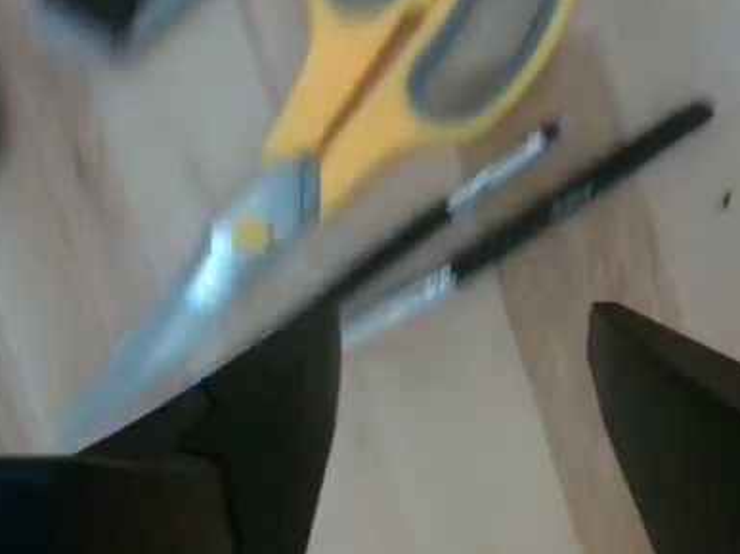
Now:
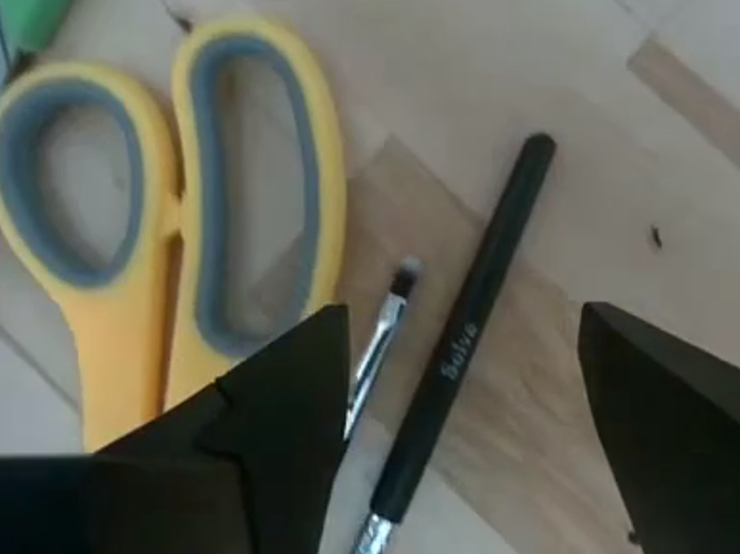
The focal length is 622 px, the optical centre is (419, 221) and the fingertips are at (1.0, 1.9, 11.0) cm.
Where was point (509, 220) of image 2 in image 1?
[645, 147]
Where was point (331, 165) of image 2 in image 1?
[558, 25]
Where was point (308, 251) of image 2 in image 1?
[506, 76]
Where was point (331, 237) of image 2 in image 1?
[528, 76]
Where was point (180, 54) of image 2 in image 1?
out of view
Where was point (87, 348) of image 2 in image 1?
[315, 59]
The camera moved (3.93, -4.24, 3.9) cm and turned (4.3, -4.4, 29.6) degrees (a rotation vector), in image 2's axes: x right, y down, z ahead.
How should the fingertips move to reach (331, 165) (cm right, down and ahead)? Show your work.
In image 1: (558, 25)
Lens distortion: small
Corrected for the turn = (558, 25) rotated by (-4.3, 4.4, -29.6) degrees = (500, 17)
Parallax in x = 500 - 331 = 169 px
Pixels from centre = 500 - 419 = 81 px
Depth = (focal length * move right - pixels from centre * move ahead) / parallax = (622 * 3.93 - 81 * 3.9) / 169 = (2444.46 - 315.9) / 169 = 2128.56 / 169 = 12.6 cm
Right of the camera = (x - centre x) * depth / focal length = (331 - 419) * 12.6 / 622 = -1.8 cm
Down from the camera = (y - centre y) * depth / focal length = (165 - 221) * 12.6 / 622 = -1.1 cm
From the fingertips = (right, down, depth) - fingertips = (-1.8, -1.1, 12.6) - (1.0, 1.9, 11.0) = (-2.8, -3.0, 1.6) cm
Is that point where the fingertips would close? no
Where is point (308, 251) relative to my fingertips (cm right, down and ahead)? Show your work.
In image 1: (506, 76)
Lens distortion: small
Corrected for the turn = (506, 76) rotated by (-4.3, 4.4, -29.6) degrees = (480, 86)
Parallax in x = 480 - 308 = 172 px
Pixels from centre = 480 - 419 = 61 px
Depth = (focal length * move right - pixels from centre * move ahead) / parallax = (622 * 3.93 - 61 * 3.9) / 172 = (2444.46 - 237.9) / 172 = 2206.56 / 172 = 12.8 cm
Right of the camera = (x - centre x) * depth / focal length = (308 - 419) * 12.8 / 622 = -2.3 cm
Down from the camera = (y - centre y) * depth / focal length = (251 - 221) * 12.8 / 622 = 0.6 cm
From the fingertips = (right, down, depth) - fingertips = (-2.3, 0.6, 12.8) - (1.0, 1.9, 11.0) = (-3.3, -1.3, 1.8) cm
Is that point where the fingertips would close? no
